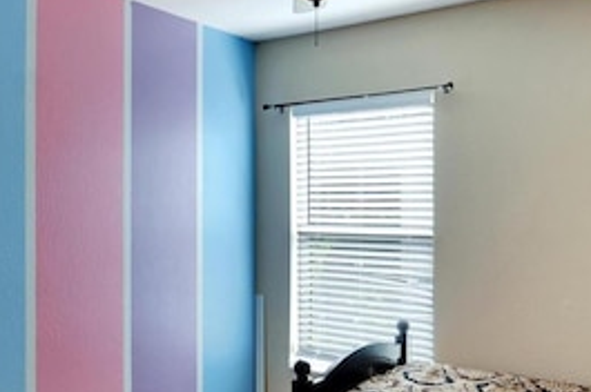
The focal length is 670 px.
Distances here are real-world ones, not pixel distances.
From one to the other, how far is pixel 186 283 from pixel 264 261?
672 mm

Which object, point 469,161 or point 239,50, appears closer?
point 469,161

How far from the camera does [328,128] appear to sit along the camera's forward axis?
158 inches

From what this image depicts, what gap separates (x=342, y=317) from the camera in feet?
13.0

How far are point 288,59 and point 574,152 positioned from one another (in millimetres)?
1733

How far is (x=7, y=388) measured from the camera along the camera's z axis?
274 centimetres

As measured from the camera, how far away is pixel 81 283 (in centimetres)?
307

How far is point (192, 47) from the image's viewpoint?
376 cm

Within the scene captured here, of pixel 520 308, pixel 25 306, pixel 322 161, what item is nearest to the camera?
pixel 25 306

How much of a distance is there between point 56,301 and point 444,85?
7.24 feet

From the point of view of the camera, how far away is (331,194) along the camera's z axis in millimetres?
4003

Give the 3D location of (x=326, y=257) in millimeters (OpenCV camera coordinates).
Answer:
(180, 369, 4035)

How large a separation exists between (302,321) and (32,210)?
6.13 ft

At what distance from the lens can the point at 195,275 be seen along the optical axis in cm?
376

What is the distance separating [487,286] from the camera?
346 cm

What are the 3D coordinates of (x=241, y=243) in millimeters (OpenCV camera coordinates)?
(-336, 298, 4137)

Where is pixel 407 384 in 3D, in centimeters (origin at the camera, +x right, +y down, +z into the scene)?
(50, 86, 308)

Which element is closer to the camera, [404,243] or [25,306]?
[25,306]

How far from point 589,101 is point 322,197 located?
1532mm

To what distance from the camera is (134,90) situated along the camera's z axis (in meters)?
3.37

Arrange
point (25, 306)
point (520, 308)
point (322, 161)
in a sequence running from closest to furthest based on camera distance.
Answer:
point (25, 306)
point (520, 308)
point (322, 161)

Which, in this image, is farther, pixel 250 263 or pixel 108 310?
pixel 250 263

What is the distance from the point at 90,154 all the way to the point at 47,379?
3.40 ft
